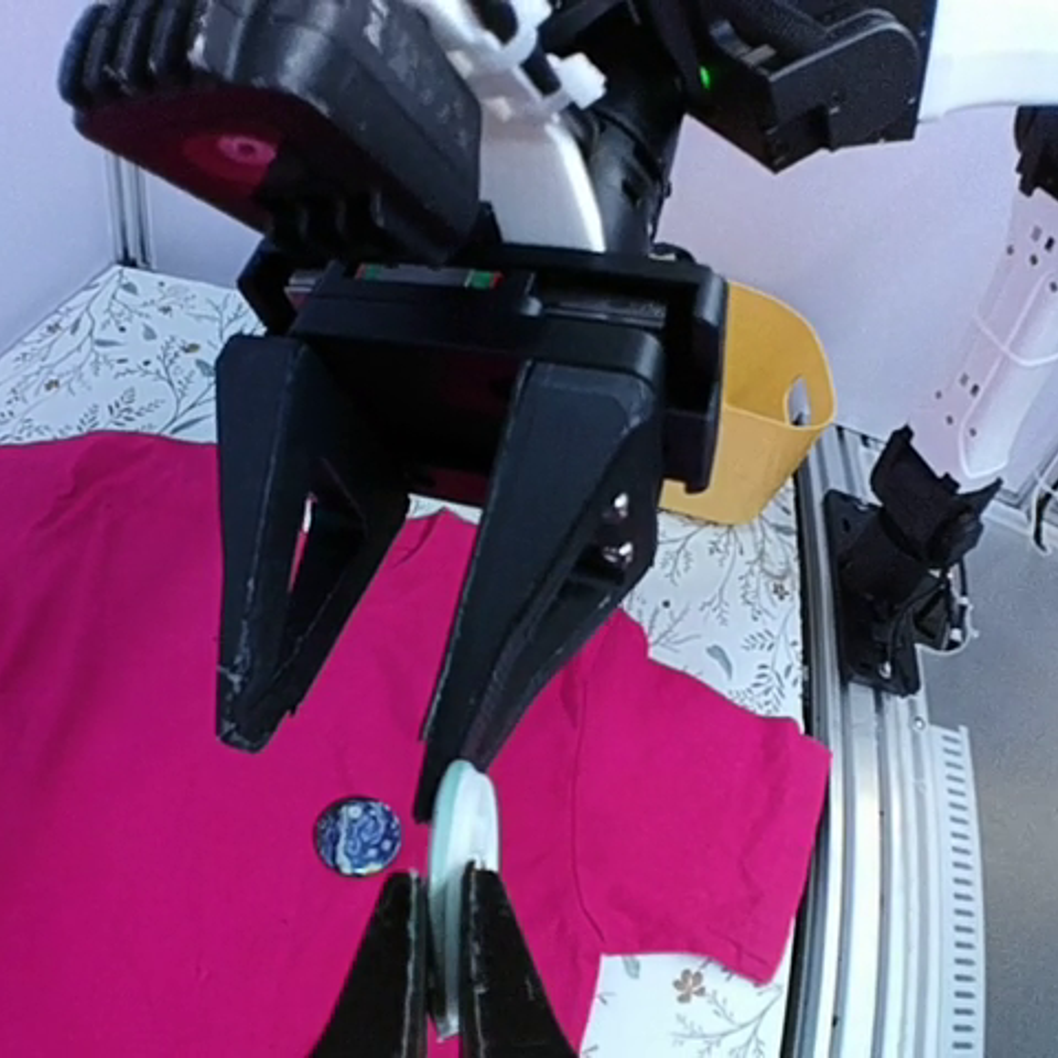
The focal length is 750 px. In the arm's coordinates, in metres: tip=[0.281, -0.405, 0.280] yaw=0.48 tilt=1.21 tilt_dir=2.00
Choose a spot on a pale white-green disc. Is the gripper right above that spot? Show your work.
Pale white-green disc: at (463, 849)
Going straight down, the gripper lands at: (361, 1039)
Error right in the picture ≈ 0.001 m
Error up in the picture ≈ 0.005 m
Picture right, in the arm's axes = (cos(yaw), sin(yaw)) = (cos(0.48), sin(0.48)) = (0.887, 0.462)
Picture up, in the arm's axes = (-sin(yaw), cos(yaw)) = (-0.462, 0.887)
Move = error right × picture right + error up × picture up = 0.001 × (0.887, 0.462) + 0.005 × (-0.462, 0.887) = (-0.001, 0.005) m
Goal = tip + move = (0.281, -0.405) + (-0.001, 0.005) = (0.280, -0.400) m
Length of the move = √((-0.001)² + 0.005²) = 0.005 m
Lined up (within 0.02 m)? 0.005 < 0.02, so yes
